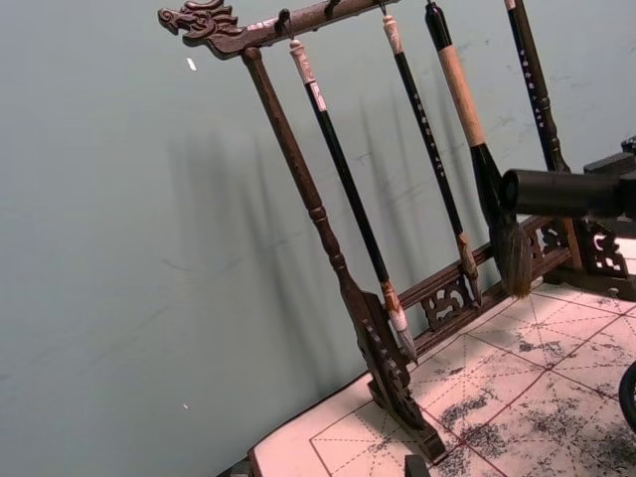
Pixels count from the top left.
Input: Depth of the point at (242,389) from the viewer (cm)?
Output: 38.1
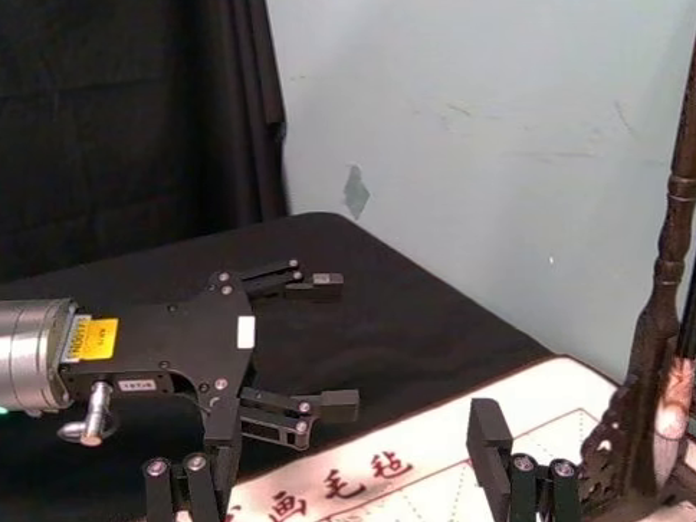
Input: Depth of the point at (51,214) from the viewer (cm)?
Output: 76.4
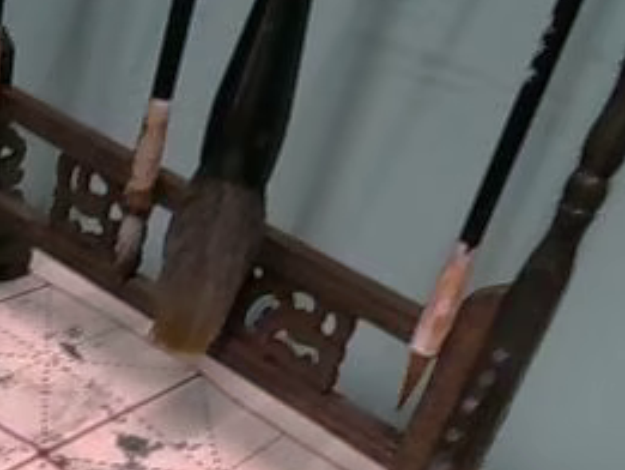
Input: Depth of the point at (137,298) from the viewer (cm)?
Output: 37.0
